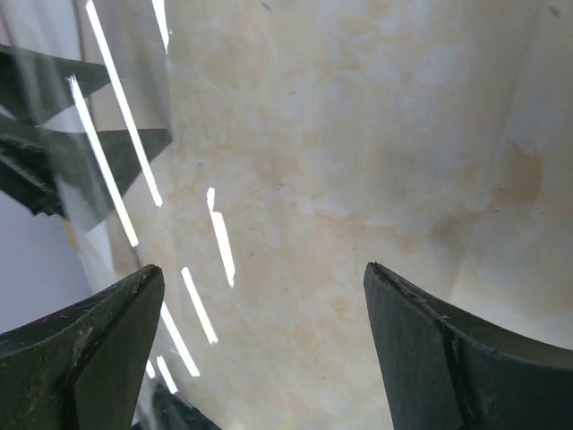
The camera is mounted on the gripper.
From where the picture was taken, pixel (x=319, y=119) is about 175 mm away.
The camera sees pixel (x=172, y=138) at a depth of 277 mm.
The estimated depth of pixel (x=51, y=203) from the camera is 221 mm.
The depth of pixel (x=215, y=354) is 361 mm.
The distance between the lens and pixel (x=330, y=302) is 213 mm.
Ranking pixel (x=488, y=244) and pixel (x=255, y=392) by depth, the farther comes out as pixel (x=255, y=392).
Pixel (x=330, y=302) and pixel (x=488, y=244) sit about 95 mm from each other.
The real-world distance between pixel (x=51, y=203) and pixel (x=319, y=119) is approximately 163 mm.
